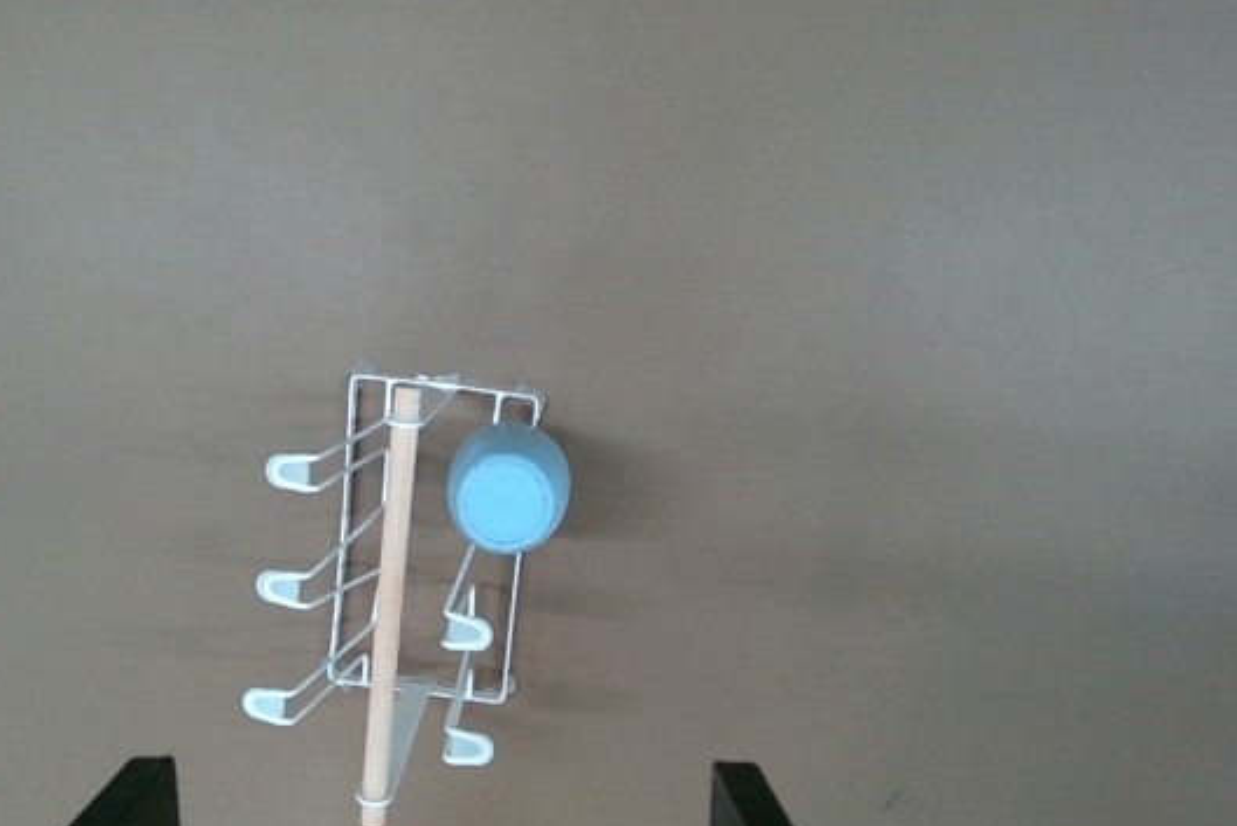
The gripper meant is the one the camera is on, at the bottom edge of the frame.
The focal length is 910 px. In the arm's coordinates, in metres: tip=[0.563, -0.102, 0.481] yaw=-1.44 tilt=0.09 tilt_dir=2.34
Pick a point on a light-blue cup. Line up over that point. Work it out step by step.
Light-blue cup: at (510, 473)
Spot straight below the gripper: (527, 502)
Error right in the picture ≈ -0.009 m
Error up in the picture ≈ 0.015 m
Picture right, in the arm's axes = (cos(yaw), sin(yaw)) = (cos(-1.44), sin(-1.44)) = (0.130, -0.991)
Picture up, in the arm's axes = (-sin(yaw), cos(yaw)) = (0.991, 0.130)
Move = error right × picture right + error up × picture up = -0.009 × (0.130, -0.991) + 0.015 × (0.991, 0.130) = (0.014, 0.011) m
Target = tip + move = (0.563, -0.102) + (0.014, 0.011) = (0.577, -0.091) m
Distance to move = √(0.014² + 0.011²) = 0.018 m
Lined up already (within 0.02 m)? 0.018 < 0.02, so yes
